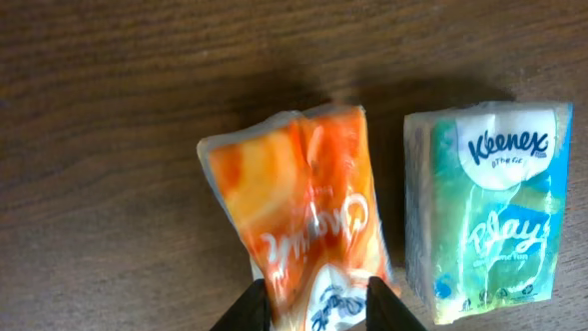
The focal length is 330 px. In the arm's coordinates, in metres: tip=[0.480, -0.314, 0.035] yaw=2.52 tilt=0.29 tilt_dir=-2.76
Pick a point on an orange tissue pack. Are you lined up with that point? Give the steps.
Orange tissue pack: pixel (300, 190)
Going straight down, the gripper lands at: (314, 284)
Gap right in the image ≈ -0.004 m
Gap up in the image ≈ 0.030 m
Image right, in the arm's axes = (cos(yaw), sin(yaw)) = (cos(2.52), sin(2.52)) = (-0.813, 0.582)
Image up, in the arm's axes = (-sin(yaw), cos(yaw)) = (-0.582, -0.813)
Move = gap right · image right + gap up · image up = -0.004 · (-0.813, 0.582) + 0.030 · (-0.582, -0.813) = (-0.014, -0.027) m
New position = tip + move = (0.480, -0.314) + (-0.014, -0.027) = (0.466, -0.341) m
Distance to move = √((-0.014)² + (-0.027)²) = 0.030 m
Lined up (within 0.02 m)? 0.030 ≥ 0.02, so no
